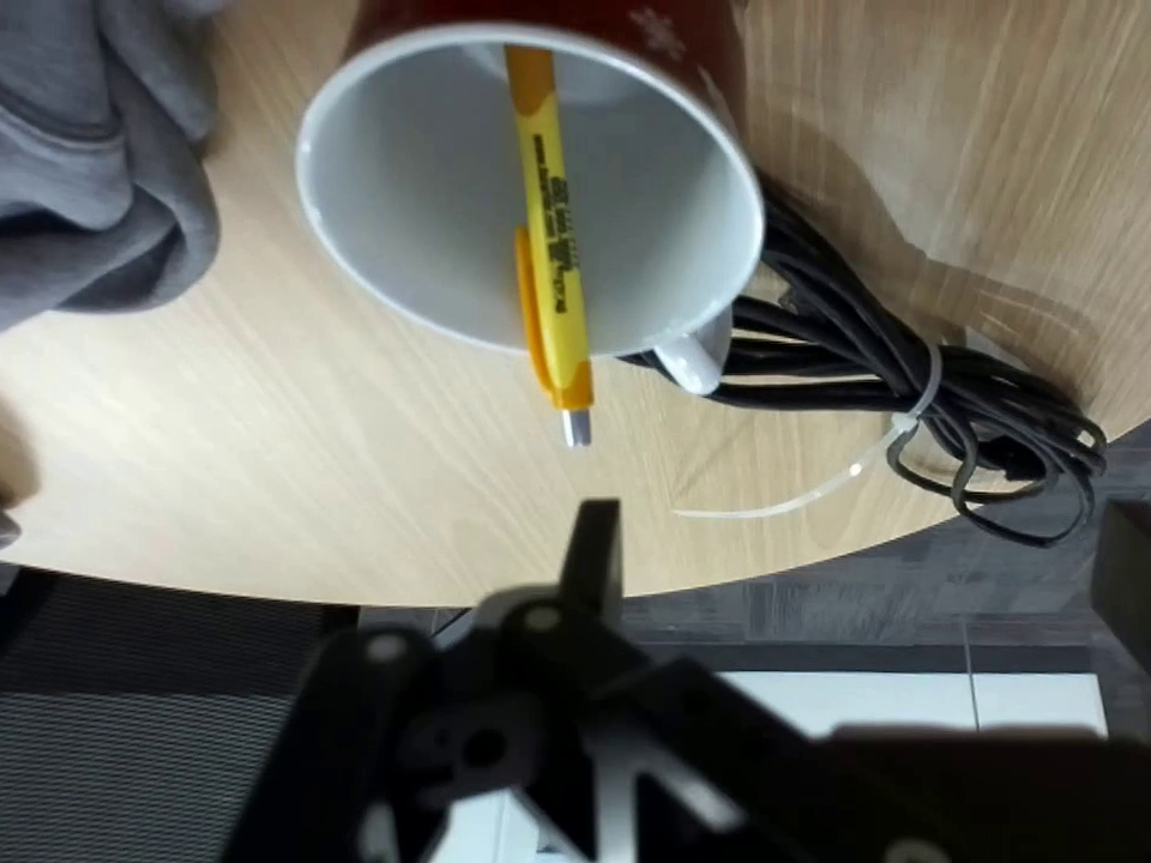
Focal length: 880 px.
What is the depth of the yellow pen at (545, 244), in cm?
20.9
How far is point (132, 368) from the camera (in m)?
0.403
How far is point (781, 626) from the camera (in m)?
3.089
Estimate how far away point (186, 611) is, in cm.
114.2
